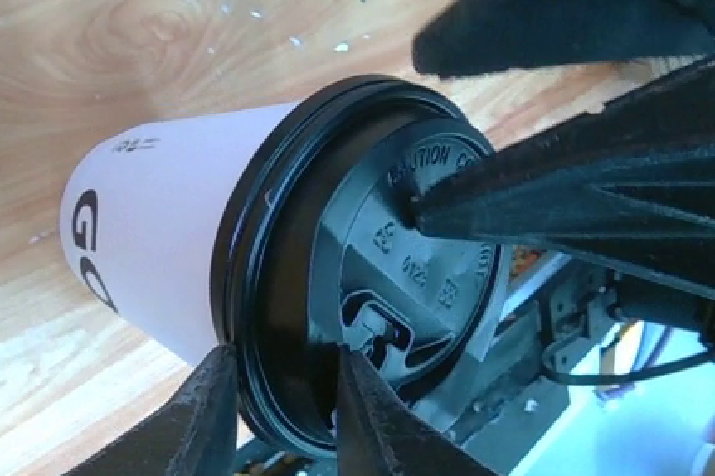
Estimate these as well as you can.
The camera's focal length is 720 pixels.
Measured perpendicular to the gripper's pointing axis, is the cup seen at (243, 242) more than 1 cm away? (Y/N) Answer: Y
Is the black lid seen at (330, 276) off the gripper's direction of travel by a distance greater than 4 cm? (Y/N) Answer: N
